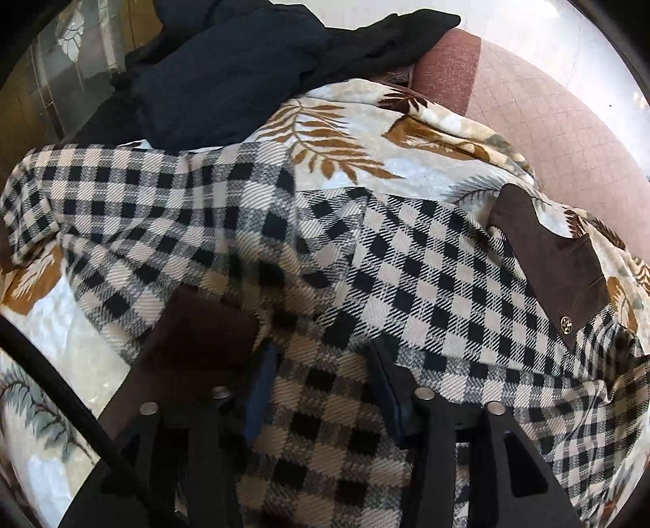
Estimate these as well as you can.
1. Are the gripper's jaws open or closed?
Open
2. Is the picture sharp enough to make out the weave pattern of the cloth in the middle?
Yes, it's fairly sharp
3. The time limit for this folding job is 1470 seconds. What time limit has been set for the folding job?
1470 seconds
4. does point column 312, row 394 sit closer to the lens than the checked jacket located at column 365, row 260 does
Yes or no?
yes
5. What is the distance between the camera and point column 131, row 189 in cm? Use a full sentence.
From the viewpoint of this photo, point column 131, row 189 is 13.7 centimetres away.
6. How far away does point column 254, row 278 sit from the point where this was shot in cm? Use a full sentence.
Measured from the camera, point column 254, row 278 is 11.9 centimetres away.
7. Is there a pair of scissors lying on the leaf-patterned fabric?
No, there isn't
